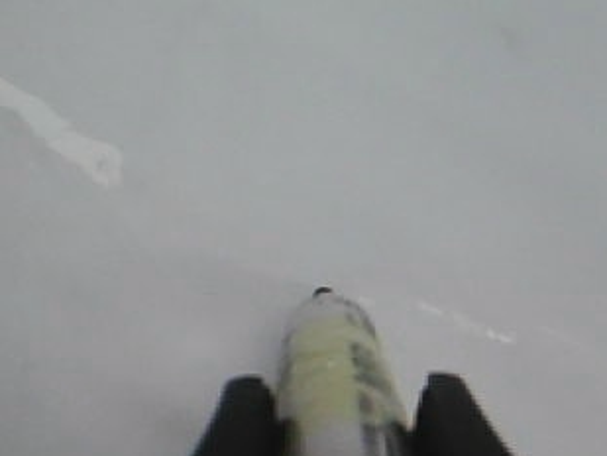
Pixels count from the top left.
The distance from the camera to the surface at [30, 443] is 19.7 centimeters.
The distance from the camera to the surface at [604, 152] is 16.5 centimeters.
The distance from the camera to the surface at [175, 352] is 18.9 centimeters.
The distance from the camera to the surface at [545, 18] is 16.8 centimeters.
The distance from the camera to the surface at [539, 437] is 16.7 centimeters.
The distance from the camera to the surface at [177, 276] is 18.9 centimeters.
